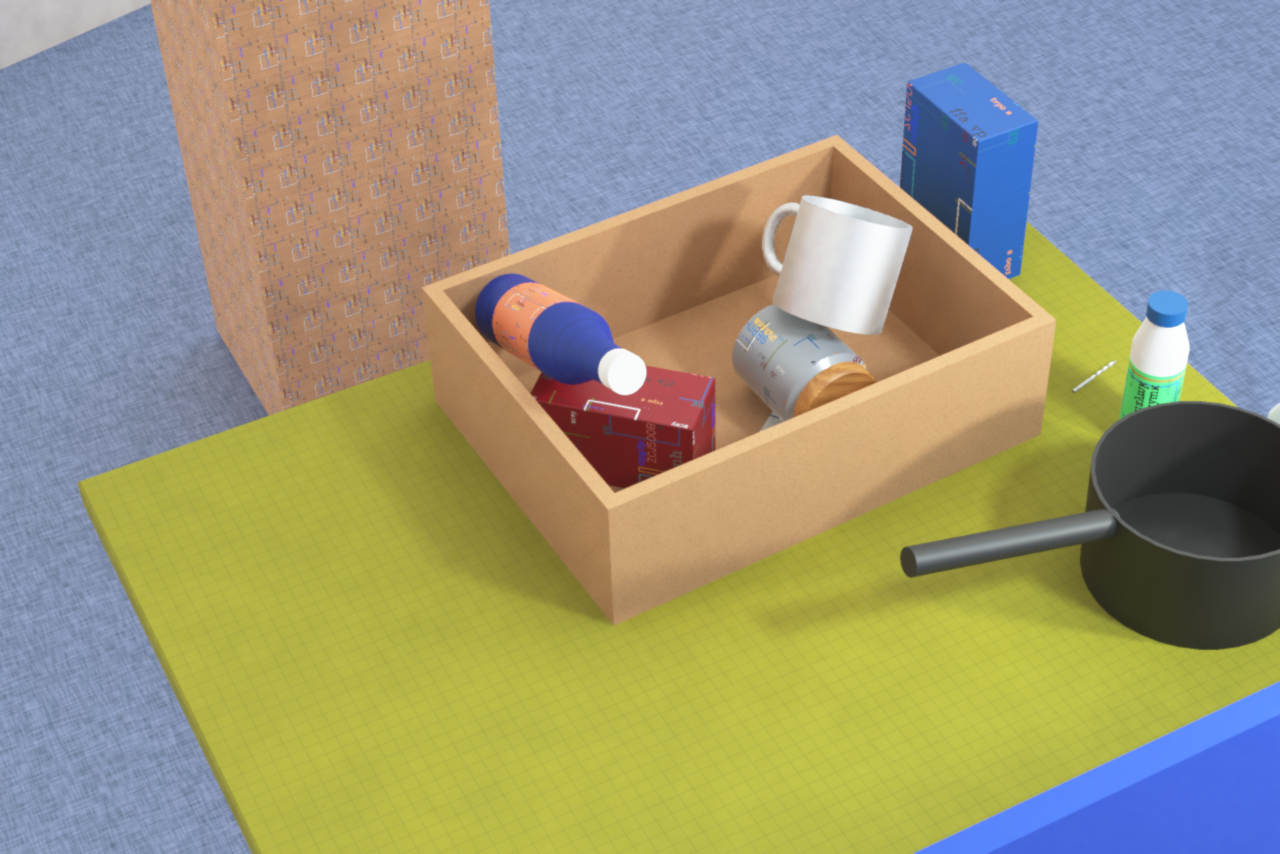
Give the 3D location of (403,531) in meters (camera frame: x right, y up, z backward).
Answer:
(-0.185, -0.082, -1.667)

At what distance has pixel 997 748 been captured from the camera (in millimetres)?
1492

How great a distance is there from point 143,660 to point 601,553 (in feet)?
4.717

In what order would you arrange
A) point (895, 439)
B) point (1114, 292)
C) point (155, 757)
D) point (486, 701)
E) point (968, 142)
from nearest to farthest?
point (486, 701)
point (895, 439)
point (968, 142)
point (155, 757)
point (1114, 292)

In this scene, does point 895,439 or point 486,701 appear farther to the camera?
point 895,439

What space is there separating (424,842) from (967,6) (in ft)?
9.440

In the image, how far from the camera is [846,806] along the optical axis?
1457mm

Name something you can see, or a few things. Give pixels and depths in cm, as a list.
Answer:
- box (635,422): 164.1 cm
- bottle (555,334): 158.9 cm

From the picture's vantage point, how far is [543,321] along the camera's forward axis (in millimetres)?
1605

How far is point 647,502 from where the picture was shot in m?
1.525

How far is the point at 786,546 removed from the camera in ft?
5.386

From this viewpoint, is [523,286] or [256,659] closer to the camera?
[256,659]

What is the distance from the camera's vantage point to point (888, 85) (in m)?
3.810

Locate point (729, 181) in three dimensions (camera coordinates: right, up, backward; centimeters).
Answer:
(7.6, 20.7, -180.0)

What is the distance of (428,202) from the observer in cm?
296.2

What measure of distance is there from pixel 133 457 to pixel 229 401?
0.568 feet

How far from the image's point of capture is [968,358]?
1.623m

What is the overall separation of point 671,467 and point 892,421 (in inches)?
6.93
